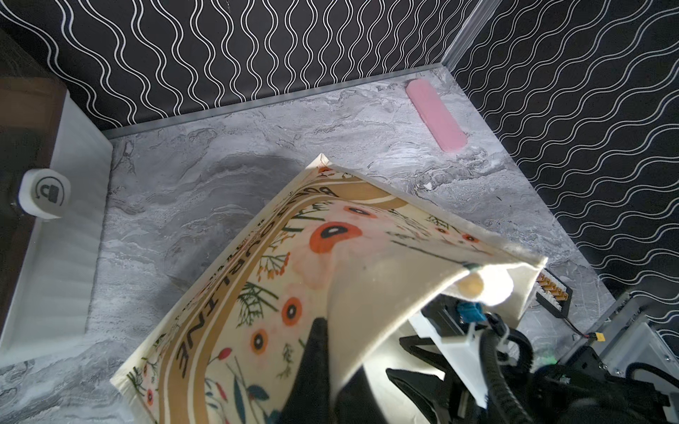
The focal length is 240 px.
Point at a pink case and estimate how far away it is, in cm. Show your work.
Location: (439, 121)
Opposite edges: (411, 81), (459, 149)
Span in the image = √((459 - 411)² + (149 - 81)²) = 83 px
True span ≈ 21.8 cm
Depth = focal length · true span / span in the image = 240 · 21.8 / 83 = 63.0 cm
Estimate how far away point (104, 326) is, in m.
0.341
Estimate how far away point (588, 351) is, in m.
0.467
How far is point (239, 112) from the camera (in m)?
0.521
